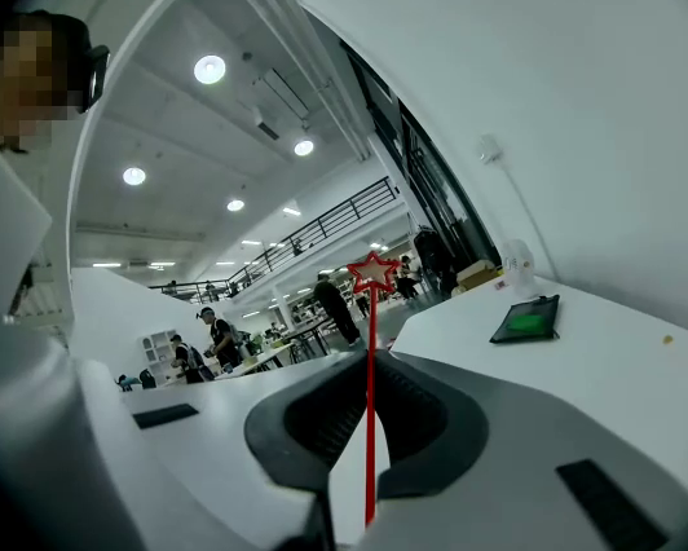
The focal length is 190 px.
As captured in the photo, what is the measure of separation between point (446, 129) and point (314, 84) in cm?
371.5

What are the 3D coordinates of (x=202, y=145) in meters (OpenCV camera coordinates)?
(-3.281, -2.780, 3.408)

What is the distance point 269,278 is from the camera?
5.853m

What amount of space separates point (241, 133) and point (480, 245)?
513.7 cm

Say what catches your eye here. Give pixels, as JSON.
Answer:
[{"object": "red star stick", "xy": [371, 440]}]

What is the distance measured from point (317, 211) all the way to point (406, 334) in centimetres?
531.9

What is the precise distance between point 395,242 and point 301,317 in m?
3.330

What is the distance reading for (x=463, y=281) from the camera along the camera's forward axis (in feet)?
3.218

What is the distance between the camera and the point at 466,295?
2.702 ft

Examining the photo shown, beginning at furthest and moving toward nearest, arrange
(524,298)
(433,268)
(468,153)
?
(433,268) > (468,153) > (524,298)

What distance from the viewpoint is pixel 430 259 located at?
317.5 centimetres

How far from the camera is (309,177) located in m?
5.023

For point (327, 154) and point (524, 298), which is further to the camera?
point (327, 154)

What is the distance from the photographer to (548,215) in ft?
1.214

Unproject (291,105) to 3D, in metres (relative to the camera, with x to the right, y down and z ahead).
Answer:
(-1.256, -3.611, 3.319)

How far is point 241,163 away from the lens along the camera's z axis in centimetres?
438.8

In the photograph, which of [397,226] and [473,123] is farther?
[397,226]

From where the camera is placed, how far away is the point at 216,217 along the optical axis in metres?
5.778
